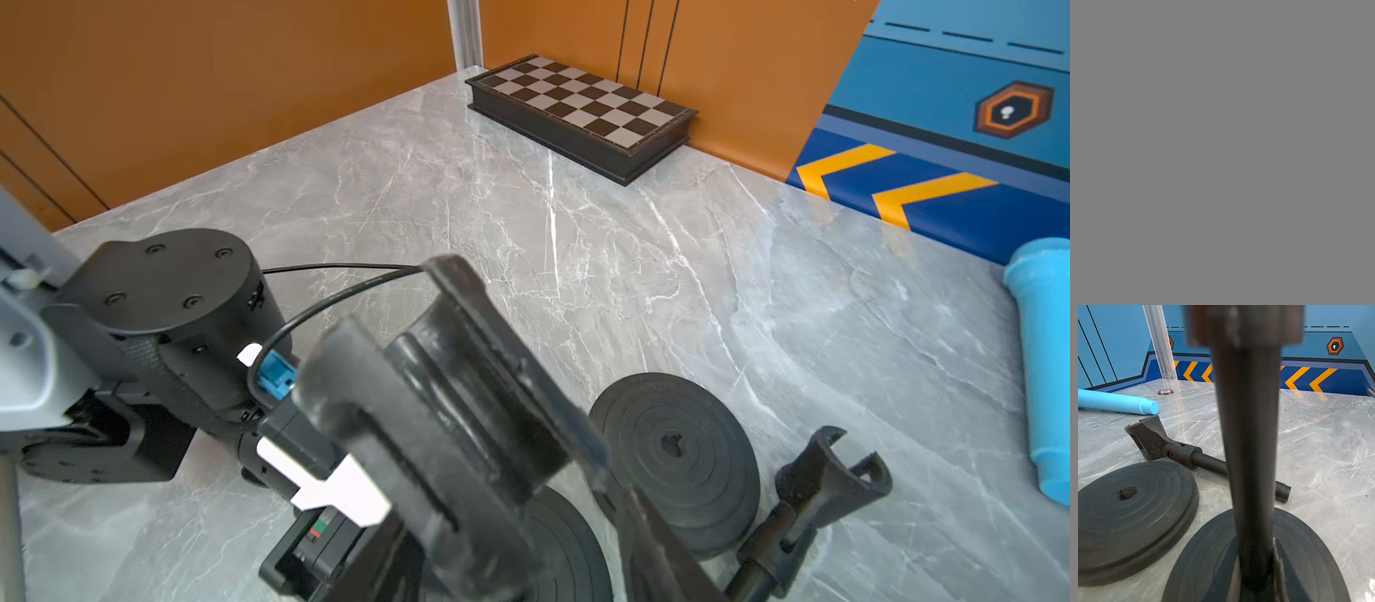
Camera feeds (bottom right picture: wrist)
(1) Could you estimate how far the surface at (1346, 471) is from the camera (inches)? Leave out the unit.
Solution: 7.3
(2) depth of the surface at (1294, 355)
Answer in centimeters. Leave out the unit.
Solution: 50.1
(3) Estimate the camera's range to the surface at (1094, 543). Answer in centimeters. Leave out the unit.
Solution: 13.4
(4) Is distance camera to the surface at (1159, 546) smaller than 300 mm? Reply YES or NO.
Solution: YES
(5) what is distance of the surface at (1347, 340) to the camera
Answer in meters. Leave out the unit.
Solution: 0.418
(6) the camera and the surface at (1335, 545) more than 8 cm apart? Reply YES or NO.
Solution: YES
